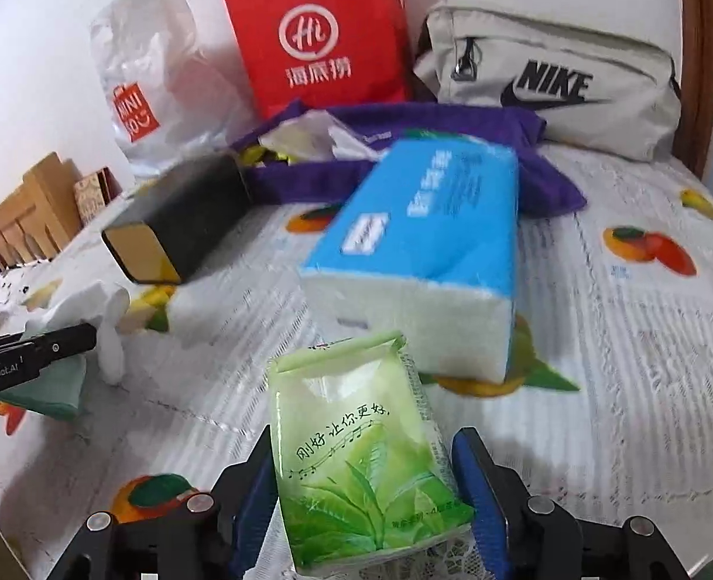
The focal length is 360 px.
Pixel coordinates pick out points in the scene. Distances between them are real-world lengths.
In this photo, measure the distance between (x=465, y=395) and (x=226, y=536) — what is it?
0.118 m

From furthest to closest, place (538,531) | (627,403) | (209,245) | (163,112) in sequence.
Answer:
(163,112)
(209,245)
(627,403)
(538,531)

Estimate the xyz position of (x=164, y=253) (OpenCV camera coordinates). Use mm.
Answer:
(-142, -31, 241)

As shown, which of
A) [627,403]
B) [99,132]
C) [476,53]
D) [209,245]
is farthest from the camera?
[99,132]

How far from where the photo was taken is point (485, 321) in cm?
12.9

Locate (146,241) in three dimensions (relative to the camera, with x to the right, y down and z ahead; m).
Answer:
(-0.156, -0.041, 0.236)

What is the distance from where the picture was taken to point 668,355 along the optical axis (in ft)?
0.452

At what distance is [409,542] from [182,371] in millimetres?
165

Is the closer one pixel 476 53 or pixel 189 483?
pixel 189 483

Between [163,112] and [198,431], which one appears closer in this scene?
[198,431]

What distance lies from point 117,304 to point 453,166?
0.235 m

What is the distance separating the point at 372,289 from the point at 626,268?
18.2 cm

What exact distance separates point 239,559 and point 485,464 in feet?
0.216

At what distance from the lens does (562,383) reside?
14.3 cm

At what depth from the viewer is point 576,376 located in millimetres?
144

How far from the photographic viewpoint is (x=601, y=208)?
0.247 meters

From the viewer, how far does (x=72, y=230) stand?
801 millimetres

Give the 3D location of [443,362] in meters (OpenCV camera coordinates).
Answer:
(0.039, 0.032, 0.154)

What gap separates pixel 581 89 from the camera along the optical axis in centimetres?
31.5

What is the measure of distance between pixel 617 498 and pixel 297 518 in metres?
0.123

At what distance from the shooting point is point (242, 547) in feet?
0.197

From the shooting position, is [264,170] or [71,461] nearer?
[71,461]

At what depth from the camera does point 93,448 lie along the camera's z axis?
0.517 feet
